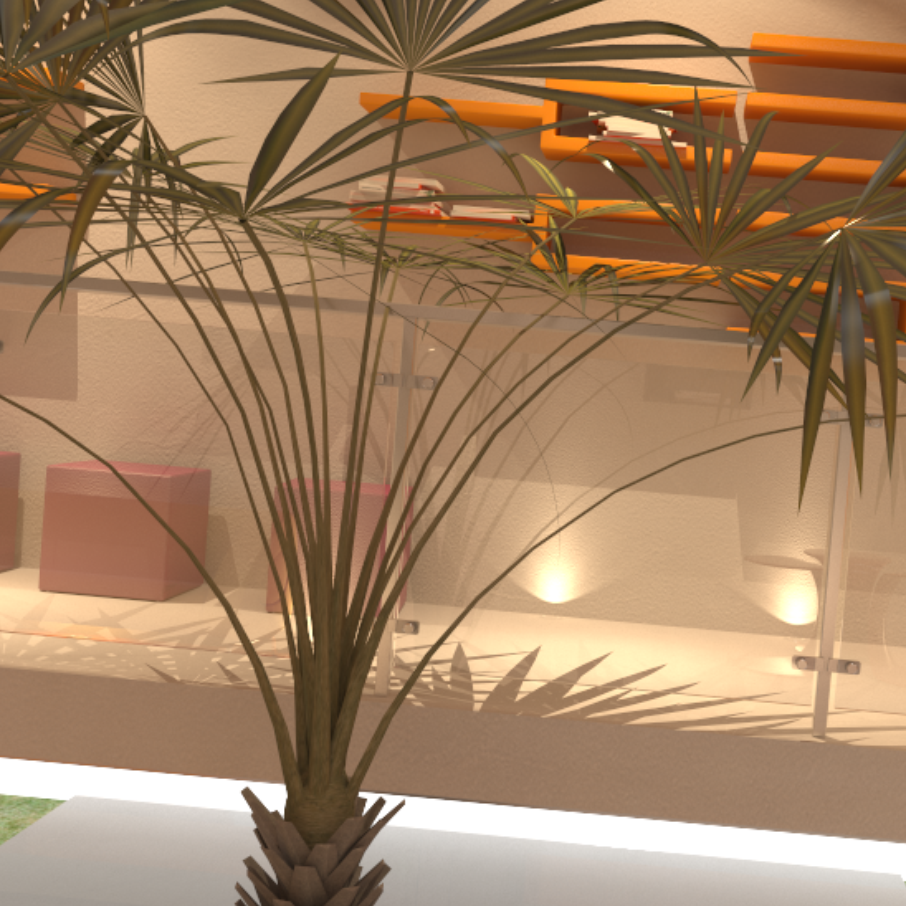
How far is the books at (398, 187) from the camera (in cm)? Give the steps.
Edge pixels: (358, 189), (444, 186)
Physical size ≈ 26.8 cm
Apparent size = √((444 - 358)² + (189 - 186)²) = 86 px
Focal length ≈ 1470 px
Depth = focal length · physical size / apparent size = 1470 · 26.8 / 86 = 458.1 cm
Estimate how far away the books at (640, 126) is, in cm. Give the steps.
Edge pixels: (598, 119), (673, 129)
Physical size ≈ 23.4 cm
Apparent size = √((673 - 598)² + (129 - 119)²) = 76 px
Depth = focal length · physical size / apparent size = 1470 · 23.4 / 76 = 452.6 cm
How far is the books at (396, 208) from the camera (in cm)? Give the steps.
Edge pixels: (349, 206), (442, 210)
Physical size ≈ 29.0 cm
Apparent size = √((442 - 349)² + (210 - 206)²) = 93 px
Depth = focal length · physical size / apparent size = 1470 · 29.0 / 93 = 458.4 cm
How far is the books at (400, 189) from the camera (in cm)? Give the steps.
Edge pixels: (358, 189), (443, 187)
Physical size ≈ 26.5 cm
Apparent size = √((443 - 358)² + (189 - 187)²) = 85 px
Depth = focal length · physical size / apparent size = 1470 · 26.5 / 85 = 458.3 cm
